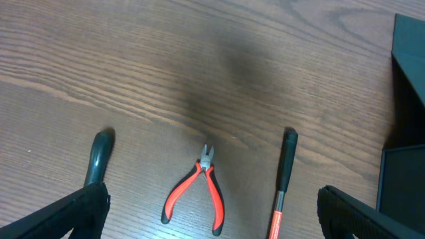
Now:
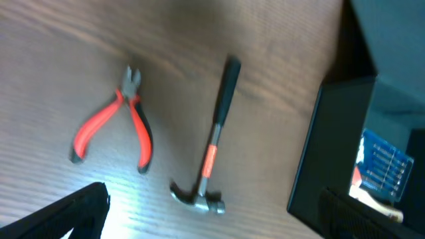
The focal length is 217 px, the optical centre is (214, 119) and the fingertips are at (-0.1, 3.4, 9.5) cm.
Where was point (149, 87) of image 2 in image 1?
[220, 158]
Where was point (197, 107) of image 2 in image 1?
[261, 175]
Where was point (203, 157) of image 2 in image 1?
[269, 222]
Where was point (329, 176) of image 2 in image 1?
out of view
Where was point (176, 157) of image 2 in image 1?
[245, 221]
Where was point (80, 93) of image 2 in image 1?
[170, 166]
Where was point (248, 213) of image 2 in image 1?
out of view
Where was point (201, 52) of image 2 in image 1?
[262, 126]
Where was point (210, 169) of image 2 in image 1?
[277, 234]
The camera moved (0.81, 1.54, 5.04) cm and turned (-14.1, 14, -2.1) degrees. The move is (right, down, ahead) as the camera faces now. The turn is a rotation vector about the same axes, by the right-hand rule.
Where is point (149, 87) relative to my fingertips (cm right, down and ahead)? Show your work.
Match in image 1: (220, 158)
Lens distortion: small
Without the rotation = (220, 158) rotated by (14.1, -14, 2.1) degrees = (166, 103)
Parallax in x = 166 − 149 = 17 px
Pixels from centre = 166 − 214 = -48 px
Depth = (focal length × move right − pixels from centre × move ahead) ÷ parallax = (217 × 0.81 − (-48) × 5.04) ÷ 17 = (175.77 − (-241.92)) ÷ 17 = 417.69 ÷ 17 = 24.6 cm
Right of the camera = (x − centre x) × depth ÷ focal length = (149 − 214) × 24.6 ÷ 217 = -7.4 cm
Down from the camera = (y − centre y) × depth ÷ focal length = (87 − 119) × 24.6 ÷ 217 = -3.6 cm
Offset = (right, down, depth) − fingertips = (-7.4, -3.6, 24.6) − (-0.1, 3.4, 9.5) = (-7.3, -7.0, 15.1) cm
If I closed now, would that point be between the fingertips? no
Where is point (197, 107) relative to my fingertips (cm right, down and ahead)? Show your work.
Match in image 1: (261, 175)
Lens distortion: small, but the parallax is too slight for a reliable depth
Depth ≈ 25.2 cm
Right of the camera = (x − centre x) × depth ÷ focal length = (197 − 214) × 25.2 ÷ 217 = -2.0 cm
Down from the camera = (y − centre y) × depth ÷ focal length = (107 − 119) × 25.2 ÷ 217 = -1.4 cm
Offset = (right, down, depth) − fingertips = (-2.0, -1.4, 25.2) − (-0.1, 3.4, 9.5) = (-1.9, -4.8, 15.7) cm
If I closed now, would that point be between the fingertips? no
